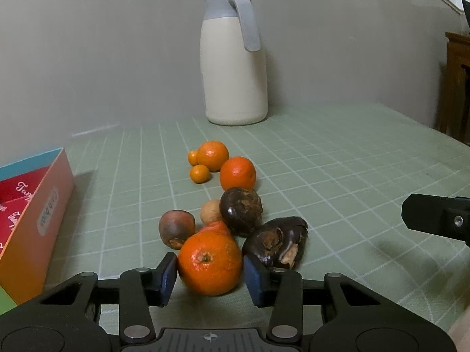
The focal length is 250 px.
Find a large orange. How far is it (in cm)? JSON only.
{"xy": [210, 262], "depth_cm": 14.9}
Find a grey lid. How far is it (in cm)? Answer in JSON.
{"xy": [217, 6], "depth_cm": 35.4}
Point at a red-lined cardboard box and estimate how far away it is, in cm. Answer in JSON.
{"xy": [29, 214], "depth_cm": 17.9}
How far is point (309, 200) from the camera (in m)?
0.25
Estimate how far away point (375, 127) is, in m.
0.42
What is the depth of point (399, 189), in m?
0.24
